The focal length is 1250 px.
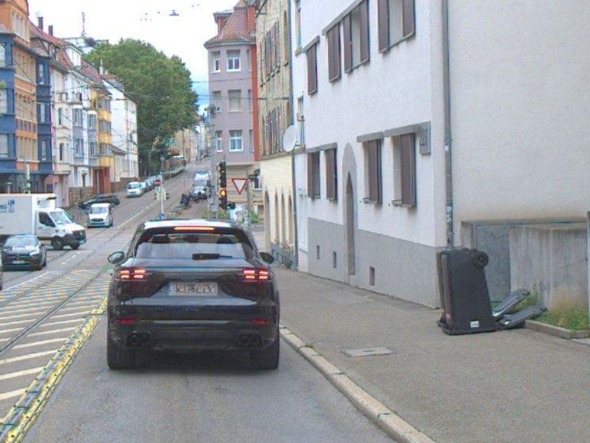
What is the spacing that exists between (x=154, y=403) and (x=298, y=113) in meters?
30.4

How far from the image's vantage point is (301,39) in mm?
41190

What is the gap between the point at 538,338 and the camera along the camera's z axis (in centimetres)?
1531

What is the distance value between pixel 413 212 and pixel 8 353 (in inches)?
344

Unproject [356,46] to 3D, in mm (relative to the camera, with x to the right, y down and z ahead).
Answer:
(1395, -3827, 28826)

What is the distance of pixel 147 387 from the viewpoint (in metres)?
12.9

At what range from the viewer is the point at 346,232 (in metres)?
30.8

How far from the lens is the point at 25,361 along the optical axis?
50.8ft

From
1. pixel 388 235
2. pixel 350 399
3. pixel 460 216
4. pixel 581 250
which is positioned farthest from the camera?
pixel 388 235

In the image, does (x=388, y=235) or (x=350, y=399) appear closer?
(x=350, y=399)

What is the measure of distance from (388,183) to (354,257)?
5.58 m

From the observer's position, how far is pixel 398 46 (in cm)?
2340

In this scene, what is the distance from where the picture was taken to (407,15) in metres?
22.6

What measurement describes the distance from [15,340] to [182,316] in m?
6.36

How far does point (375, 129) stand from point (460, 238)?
6030 mm

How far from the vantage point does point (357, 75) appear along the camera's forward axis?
93.3 ft

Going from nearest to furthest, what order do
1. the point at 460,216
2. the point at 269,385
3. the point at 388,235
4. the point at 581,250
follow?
the point at 269,385 → the point at 581,250 → the point at 460,216 → the point at 388,235

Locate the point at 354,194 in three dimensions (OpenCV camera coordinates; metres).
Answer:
(1.43, -0.63, 30.39)

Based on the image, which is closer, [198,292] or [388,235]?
[198,292]

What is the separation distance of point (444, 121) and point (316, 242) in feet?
53.3

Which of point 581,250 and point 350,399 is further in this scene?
point 581,250

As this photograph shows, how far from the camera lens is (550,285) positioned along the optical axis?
56.5 feet

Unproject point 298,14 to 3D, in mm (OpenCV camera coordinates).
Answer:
(127, -6478, 41224)
